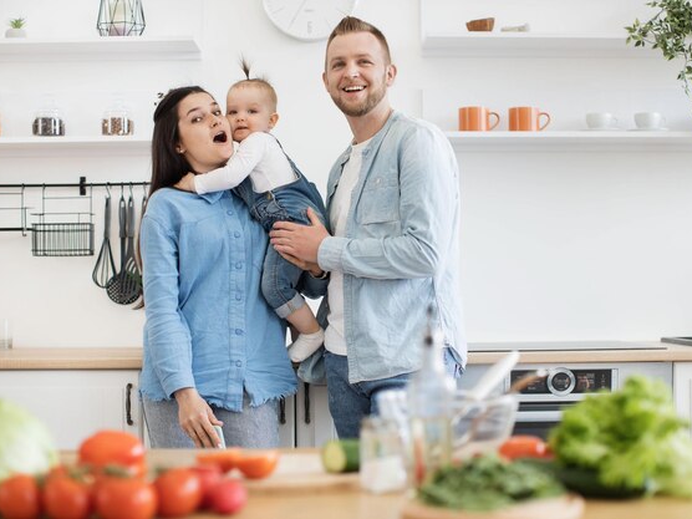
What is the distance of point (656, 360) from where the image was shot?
3022mm

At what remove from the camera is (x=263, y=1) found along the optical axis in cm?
361

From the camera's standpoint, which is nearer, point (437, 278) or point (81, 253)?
point (437, 278)

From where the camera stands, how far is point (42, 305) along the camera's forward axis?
11.8 ft

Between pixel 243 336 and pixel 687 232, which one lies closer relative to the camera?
pixel 243 336

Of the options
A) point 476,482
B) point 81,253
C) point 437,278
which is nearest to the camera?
point 476,482

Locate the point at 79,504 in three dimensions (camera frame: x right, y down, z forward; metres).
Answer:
(-0.34, 0.32, 1.21)

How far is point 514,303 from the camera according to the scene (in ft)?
12.0

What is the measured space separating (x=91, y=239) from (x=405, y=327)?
164 cm

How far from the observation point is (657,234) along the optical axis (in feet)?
12.1

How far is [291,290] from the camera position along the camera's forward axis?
256cm

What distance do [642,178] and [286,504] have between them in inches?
107

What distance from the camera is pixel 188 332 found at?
8.16 ft

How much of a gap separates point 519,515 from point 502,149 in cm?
265

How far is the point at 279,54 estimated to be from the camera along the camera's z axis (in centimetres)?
363

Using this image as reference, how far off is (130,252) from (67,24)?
3.05 ft

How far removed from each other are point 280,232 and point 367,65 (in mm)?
502

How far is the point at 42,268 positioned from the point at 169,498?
2551 mm

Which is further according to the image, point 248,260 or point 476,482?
point 248,260

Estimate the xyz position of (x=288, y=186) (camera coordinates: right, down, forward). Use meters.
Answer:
(-0.16, -0.21, 2.65)

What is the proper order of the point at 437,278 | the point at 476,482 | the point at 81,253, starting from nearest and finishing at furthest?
the point at 476,482 < the point at 437,278 < the point at 81,253

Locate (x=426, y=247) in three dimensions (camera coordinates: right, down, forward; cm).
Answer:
(20, -3, 229)

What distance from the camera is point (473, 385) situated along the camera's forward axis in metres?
2.97
